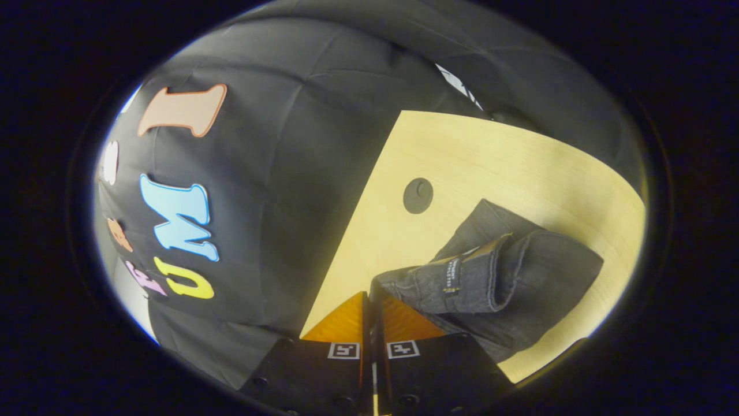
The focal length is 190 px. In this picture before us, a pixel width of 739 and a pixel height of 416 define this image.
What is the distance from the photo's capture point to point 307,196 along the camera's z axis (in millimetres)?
522

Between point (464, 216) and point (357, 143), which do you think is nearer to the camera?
point (464, 216)

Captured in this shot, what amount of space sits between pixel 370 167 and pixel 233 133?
1.378 ft

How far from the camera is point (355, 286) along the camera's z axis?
395 mm

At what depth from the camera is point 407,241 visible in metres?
0.290

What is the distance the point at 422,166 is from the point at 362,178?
30.3cm

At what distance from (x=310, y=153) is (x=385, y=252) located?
349 millimetres

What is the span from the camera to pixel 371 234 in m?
0.375

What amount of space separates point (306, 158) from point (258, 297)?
0.763 meters

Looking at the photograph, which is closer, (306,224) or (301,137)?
(301,137)

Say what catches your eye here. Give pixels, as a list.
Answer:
- jeans [519, 277]

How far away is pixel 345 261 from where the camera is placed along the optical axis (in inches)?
17.86

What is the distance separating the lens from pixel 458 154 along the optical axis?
0.232m

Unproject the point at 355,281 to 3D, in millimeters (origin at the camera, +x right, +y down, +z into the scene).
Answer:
(-34, 176, 397)

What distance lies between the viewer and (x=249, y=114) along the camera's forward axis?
0.325 m

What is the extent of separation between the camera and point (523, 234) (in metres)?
0.143

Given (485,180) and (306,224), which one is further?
(306,224)

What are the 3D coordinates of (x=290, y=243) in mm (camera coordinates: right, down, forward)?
(-276, 118, 584)
